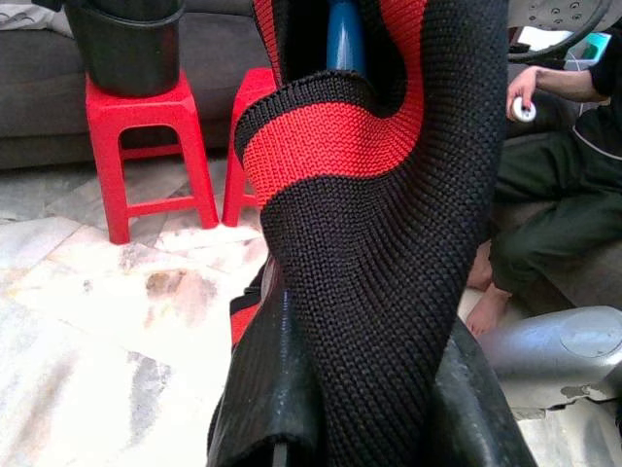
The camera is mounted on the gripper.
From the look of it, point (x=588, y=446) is 97 centimeters from the camera.
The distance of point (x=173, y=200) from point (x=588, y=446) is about 130 centimeters.
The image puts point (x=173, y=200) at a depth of 121 centimeters.
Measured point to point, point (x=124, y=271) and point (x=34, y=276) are 24 centimeters apart.
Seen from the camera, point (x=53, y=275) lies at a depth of 111 centimeters.
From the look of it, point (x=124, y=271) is 114 centimeters from the camera.
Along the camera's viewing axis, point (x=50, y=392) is 89 centimeters out.
